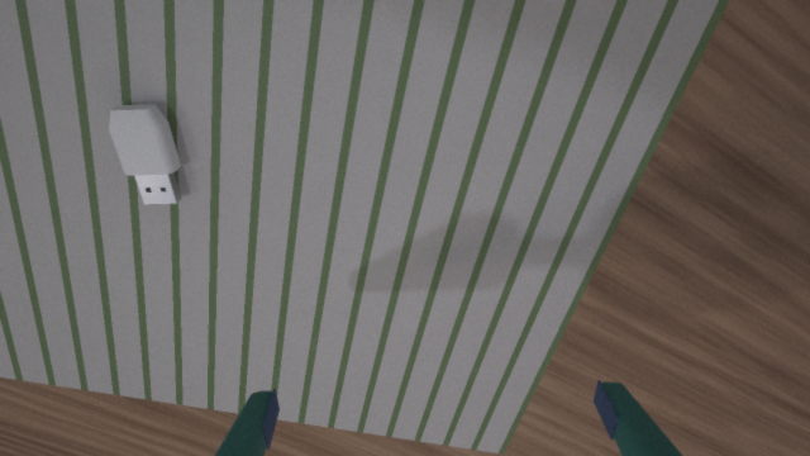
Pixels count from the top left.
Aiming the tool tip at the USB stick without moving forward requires 9.4cm left and 6.3cm up.
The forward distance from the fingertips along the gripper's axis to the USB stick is 4.6cm.
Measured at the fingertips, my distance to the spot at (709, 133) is 12.5cm.
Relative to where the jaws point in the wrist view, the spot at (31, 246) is 2.1cm up.
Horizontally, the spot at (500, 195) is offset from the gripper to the right.
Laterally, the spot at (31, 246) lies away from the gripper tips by 15.4cm left.
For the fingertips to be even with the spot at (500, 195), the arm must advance 5.1cm.
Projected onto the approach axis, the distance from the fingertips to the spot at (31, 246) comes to 5.8cm.
